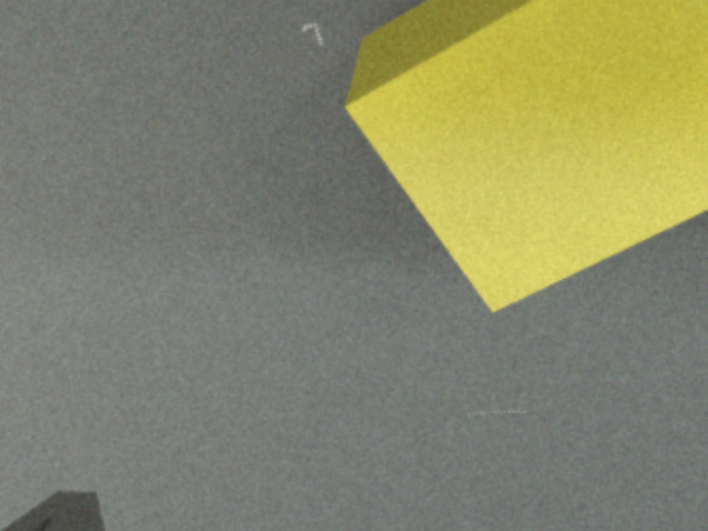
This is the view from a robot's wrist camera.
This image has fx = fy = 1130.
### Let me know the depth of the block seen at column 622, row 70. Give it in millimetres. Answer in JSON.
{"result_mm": 141}

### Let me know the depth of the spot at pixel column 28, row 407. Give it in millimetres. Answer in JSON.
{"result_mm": 213}

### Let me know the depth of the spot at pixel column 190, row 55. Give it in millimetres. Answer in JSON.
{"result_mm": 172}

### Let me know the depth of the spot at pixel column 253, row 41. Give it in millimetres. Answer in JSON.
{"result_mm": 169}

